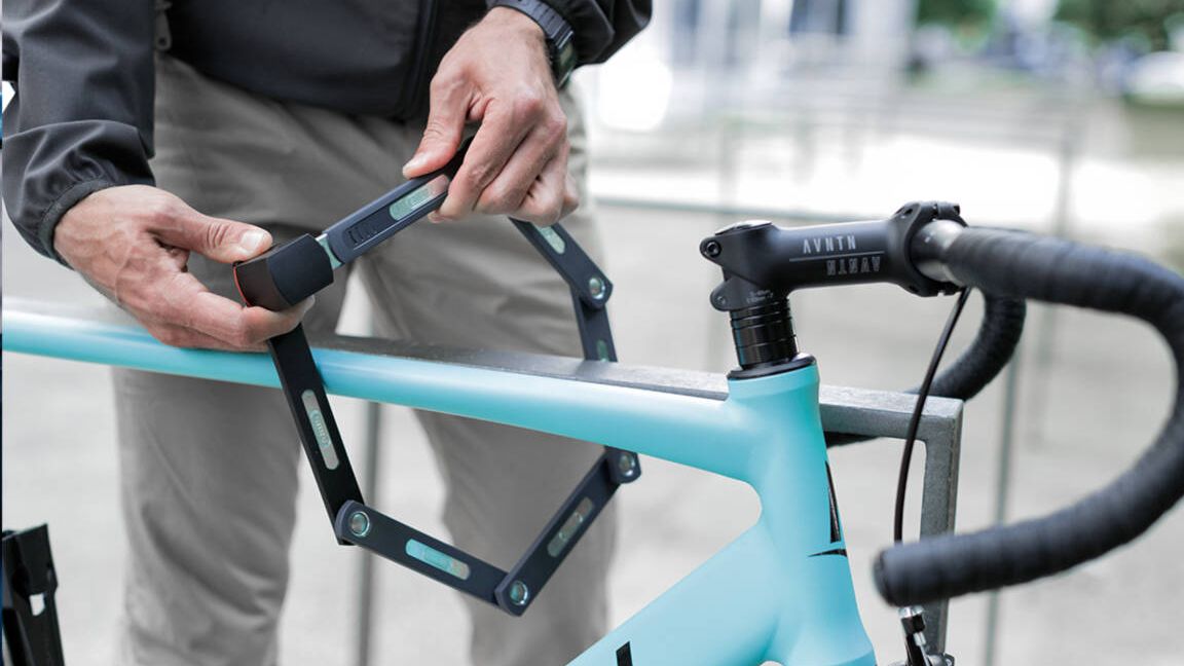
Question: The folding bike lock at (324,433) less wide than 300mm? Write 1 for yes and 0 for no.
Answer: 1

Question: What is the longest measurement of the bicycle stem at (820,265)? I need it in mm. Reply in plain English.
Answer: Judging from the image, the bicycle stem at (820,265) is about 134mm long.

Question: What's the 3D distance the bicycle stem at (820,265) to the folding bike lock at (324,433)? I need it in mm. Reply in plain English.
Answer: The straight-line distance between the bicycle stem at (820,265) and the folding bike lock at (324,433) is 310mm.

